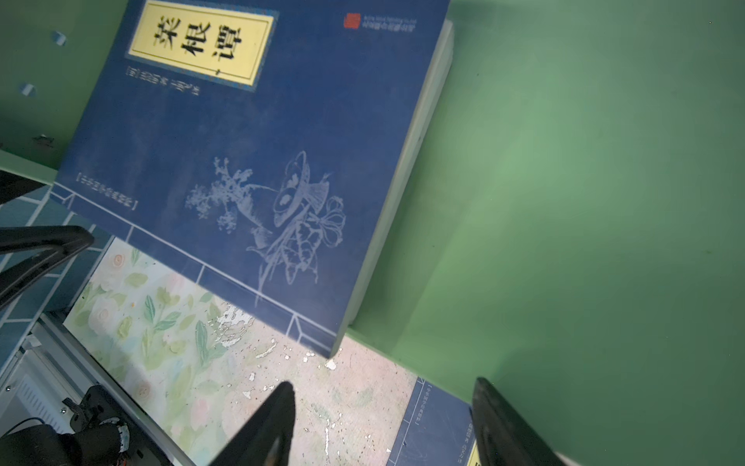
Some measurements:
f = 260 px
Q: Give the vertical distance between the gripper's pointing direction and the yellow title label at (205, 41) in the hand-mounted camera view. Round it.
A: 11 centimeters up.
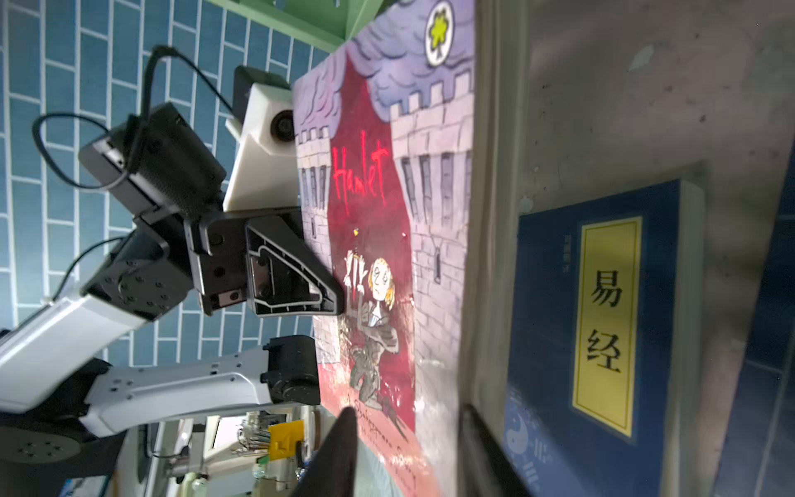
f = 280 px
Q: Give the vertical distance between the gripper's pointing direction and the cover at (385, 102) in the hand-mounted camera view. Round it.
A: 9 centimeters up.
